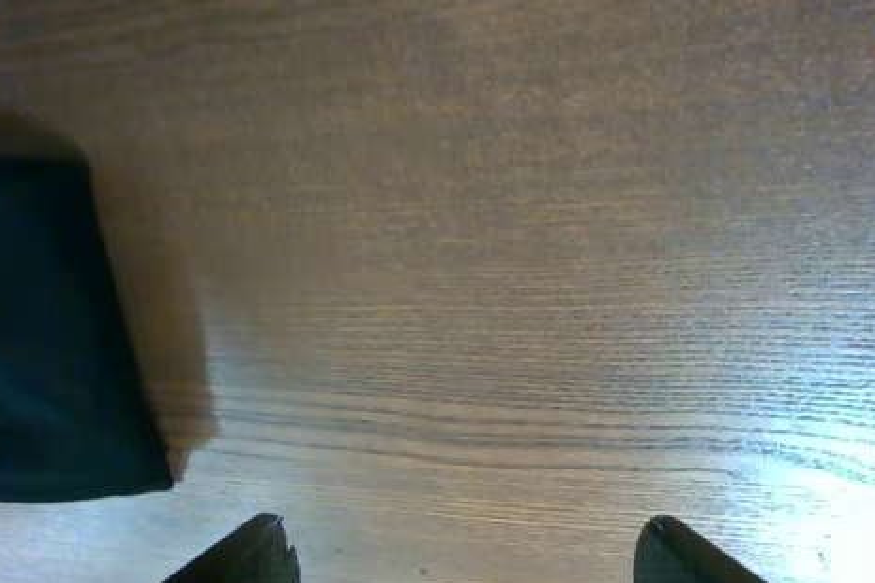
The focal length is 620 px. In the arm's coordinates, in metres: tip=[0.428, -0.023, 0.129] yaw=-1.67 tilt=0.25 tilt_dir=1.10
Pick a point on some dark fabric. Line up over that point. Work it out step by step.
Dark fabric: at (6, 419)
Going straight down, the gripper lands at: (553, 298)
Error right in the image ≈ -0.244 m
Error up in the image ≈ -0.071 m
Image right, in the arm's axes = (cos(yaw), sin(yaw)) = (cos(-1.67), sin(-1.67)) = (-0.099, -0.995)
Image up, in the arm's axes = (-sin(yaw), cos(yaw)) = (0.995, -0.099)
Move = error right · image right + error up · image up = -0.244 · (-0.099, -0.995) + (-0.071) · (0.995, -0.099) = (-0.046, 0.250) m
Goal = tip + move = (0.428, -0.023) + (-0.046, 0.250) = (0.382, 0.227) m
Distance to move = √((-0.046)² + 0.250²) = 0.254 m
Lined up already (within 0.02 m)? 0.254 ≥ 0.02, so no
